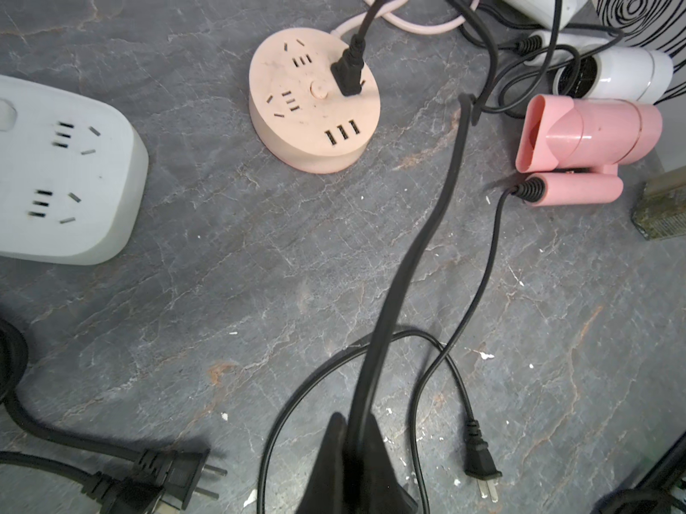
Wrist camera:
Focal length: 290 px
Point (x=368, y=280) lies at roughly 10 inches from the camera.
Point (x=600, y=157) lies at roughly 12 inches from the camera.
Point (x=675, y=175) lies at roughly 14 inches from the camera.
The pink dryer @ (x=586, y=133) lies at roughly 11 inches from the camera.
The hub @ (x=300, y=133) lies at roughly 9 inches from the camera.
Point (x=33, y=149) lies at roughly 7 inches from the camera.
